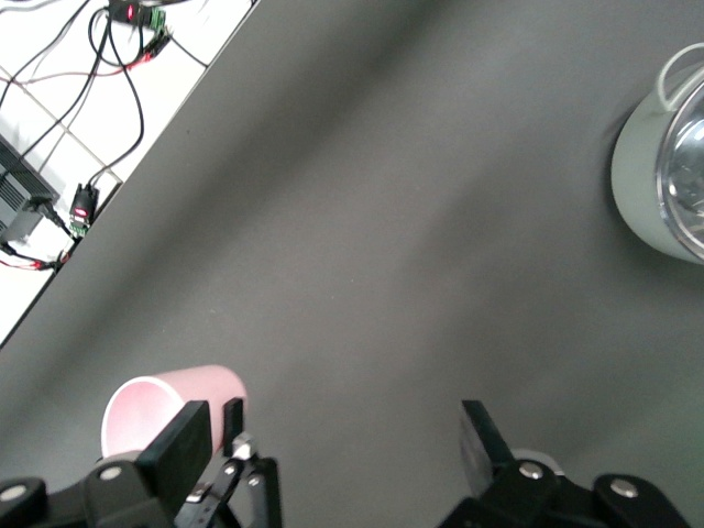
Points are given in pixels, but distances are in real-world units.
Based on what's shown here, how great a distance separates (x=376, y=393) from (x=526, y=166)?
41.5 centimetres

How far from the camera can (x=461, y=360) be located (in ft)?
2.169

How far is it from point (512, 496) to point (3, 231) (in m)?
0.842

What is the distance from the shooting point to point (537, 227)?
600 mm

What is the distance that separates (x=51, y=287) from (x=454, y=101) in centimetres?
74.9

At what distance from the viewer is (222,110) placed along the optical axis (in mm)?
636

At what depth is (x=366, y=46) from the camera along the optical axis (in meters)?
0.584

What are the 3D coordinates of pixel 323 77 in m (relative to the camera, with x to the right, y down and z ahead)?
(-0.045, -0.267, 0.602)

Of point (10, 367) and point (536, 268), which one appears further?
point (10, 367)

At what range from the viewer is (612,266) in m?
0.595

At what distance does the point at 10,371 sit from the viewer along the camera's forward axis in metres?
0.810

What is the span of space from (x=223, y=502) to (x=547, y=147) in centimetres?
55.6

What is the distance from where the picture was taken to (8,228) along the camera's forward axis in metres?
0.676

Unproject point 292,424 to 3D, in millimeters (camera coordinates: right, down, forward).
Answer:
(-110, 274, 735)

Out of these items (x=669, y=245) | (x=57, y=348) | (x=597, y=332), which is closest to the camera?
(x=669, y=245)

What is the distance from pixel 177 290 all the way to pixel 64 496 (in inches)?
25.59

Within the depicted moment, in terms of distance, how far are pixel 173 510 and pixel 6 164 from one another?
0.781 m

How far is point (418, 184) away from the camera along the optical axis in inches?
24.14

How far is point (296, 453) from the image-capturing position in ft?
2.450

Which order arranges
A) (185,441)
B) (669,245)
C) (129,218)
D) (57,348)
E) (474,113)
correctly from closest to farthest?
(185,441) → (669,245) → (474,113) → (129,218) → (57,348)

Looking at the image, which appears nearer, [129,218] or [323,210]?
[323,210]

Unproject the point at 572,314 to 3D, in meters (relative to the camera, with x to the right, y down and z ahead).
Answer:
(0.318, 0.071, 0.619)

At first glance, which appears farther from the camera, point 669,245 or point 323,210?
point 323,210
